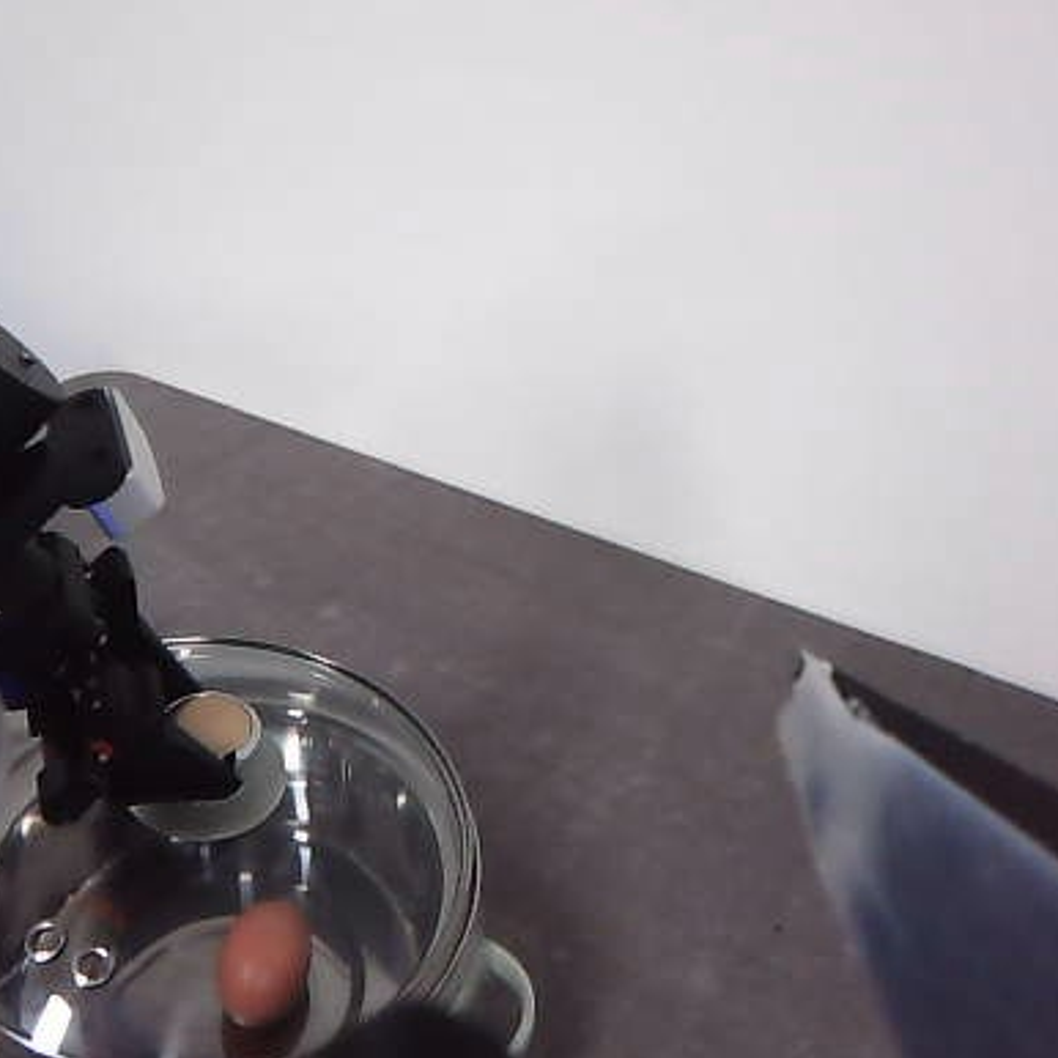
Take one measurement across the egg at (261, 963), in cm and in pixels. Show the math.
Physical size ≈ 4.1 cm
Edges: (219, 957), (309, 970)
Apparent size = √((309 - 219)² + (970 - 957)²) = 91 px
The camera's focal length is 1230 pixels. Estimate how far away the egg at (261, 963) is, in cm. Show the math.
Distance = focal length × physical size / apparent size = 1230 × 4.1 / 91 = 55.4 cm
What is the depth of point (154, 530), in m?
0.994
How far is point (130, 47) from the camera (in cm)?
103.5
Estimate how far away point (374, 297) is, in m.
1.017
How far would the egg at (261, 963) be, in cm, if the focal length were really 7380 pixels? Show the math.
Distance = focal length × physical size / apparent size = 7380 × 4.1 / 91 = 332.5 cm
